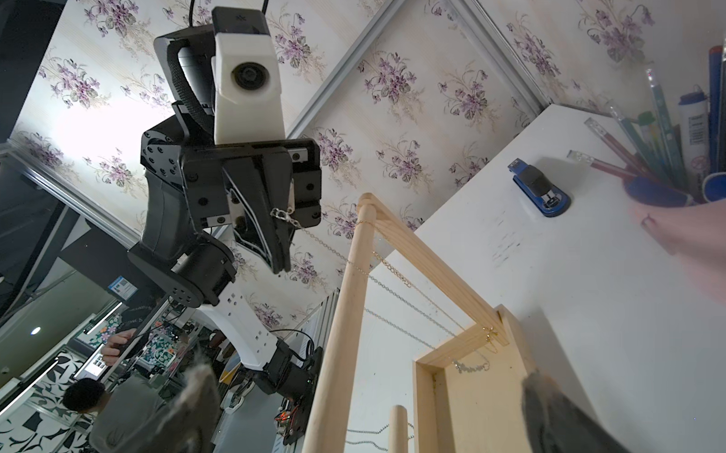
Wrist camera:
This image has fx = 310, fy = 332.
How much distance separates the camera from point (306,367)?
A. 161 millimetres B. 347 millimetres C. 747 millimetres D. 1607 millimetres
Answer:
C
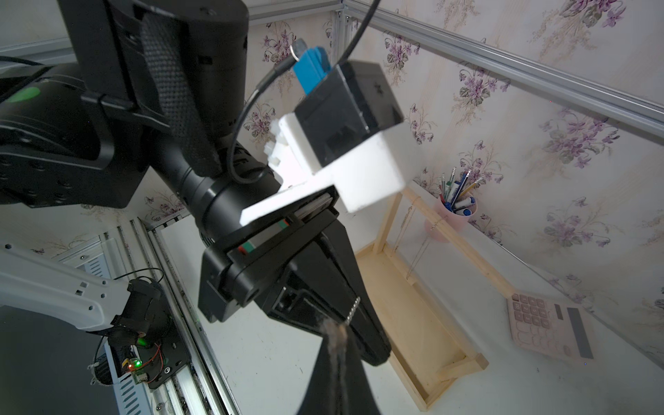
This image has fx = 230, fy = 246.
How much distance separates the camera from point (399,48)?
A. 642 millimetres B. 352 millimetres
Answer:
A
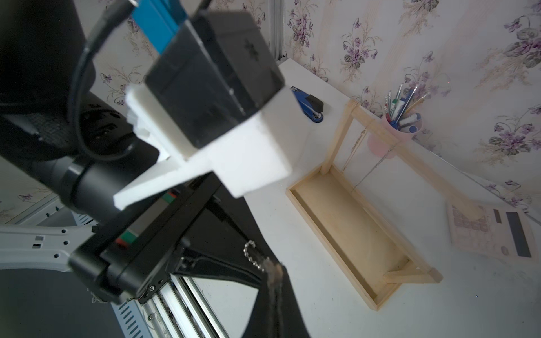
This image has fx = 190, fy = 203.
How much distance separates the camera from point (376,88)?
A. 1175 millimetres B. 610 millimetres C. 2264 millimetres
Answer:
B
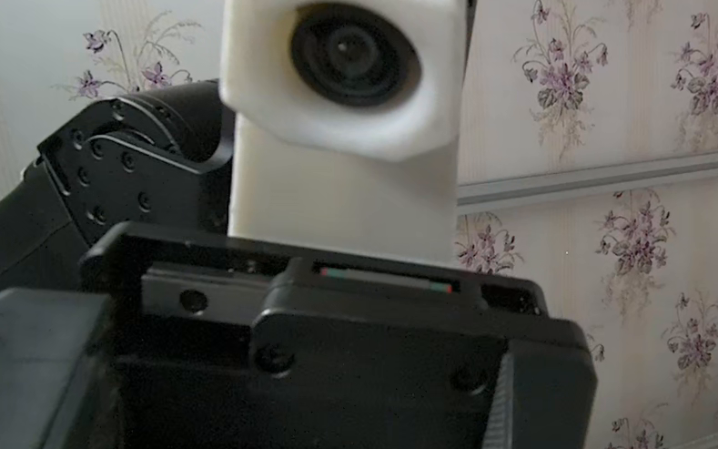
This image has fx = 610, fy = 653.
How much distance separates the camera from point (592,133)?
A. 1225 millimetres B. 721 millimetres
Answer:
B
